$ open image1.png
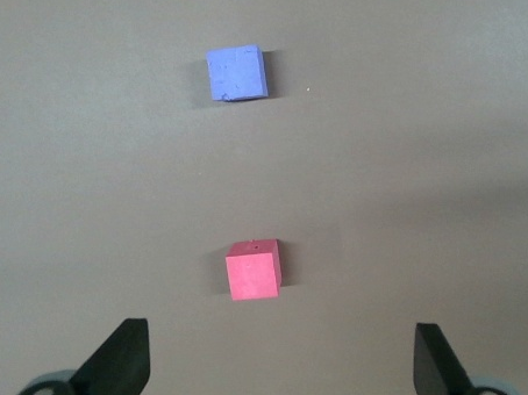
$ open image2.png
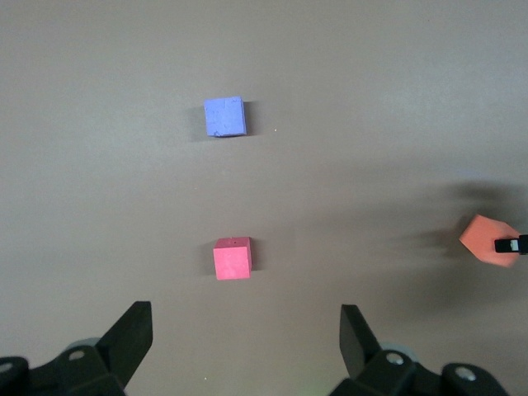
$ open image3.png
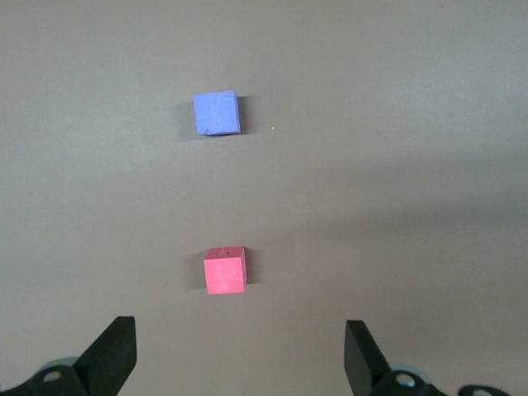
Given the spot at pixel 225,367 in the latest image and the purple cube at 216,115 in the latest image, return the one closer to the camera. the purple cube at 216,115 in the latest image
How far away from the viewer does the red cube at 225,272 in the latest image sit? 56.1 centimeters
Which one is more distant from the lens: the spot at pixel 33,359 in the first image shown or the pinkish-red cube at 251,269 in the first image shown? the spot at pixel 33,359 in the first image shown
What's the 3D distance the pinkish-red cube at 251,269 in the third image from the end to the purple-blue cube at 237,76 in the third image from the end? 23.9 centimeters
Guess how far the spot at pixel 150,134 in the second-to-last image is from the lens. 58.4 centimeters
